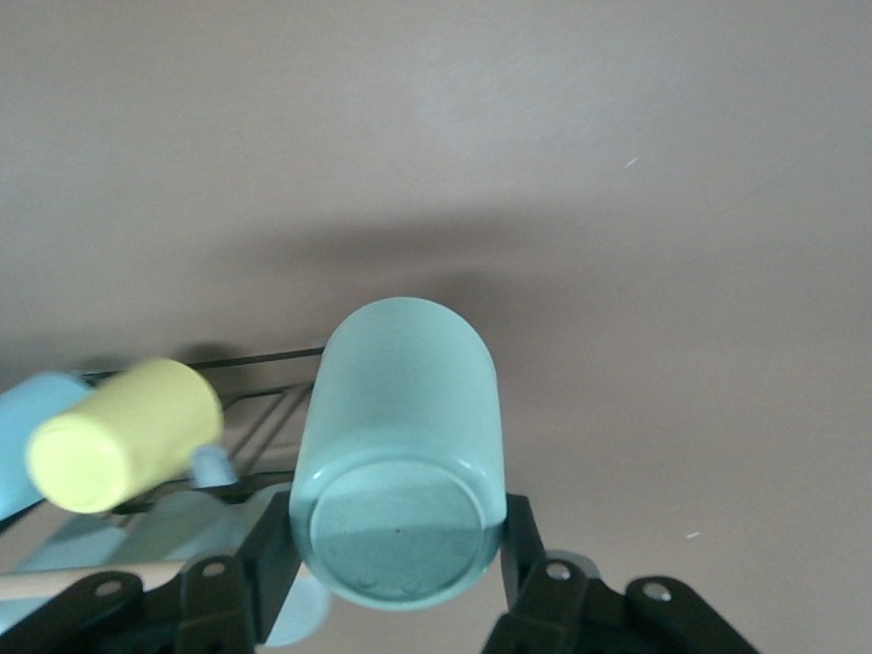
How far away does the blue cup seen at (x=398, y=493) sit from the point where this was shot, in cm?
14
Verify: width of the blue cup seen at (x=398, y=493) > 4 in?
No.
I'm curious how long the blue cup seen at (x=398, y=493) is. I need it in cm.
10
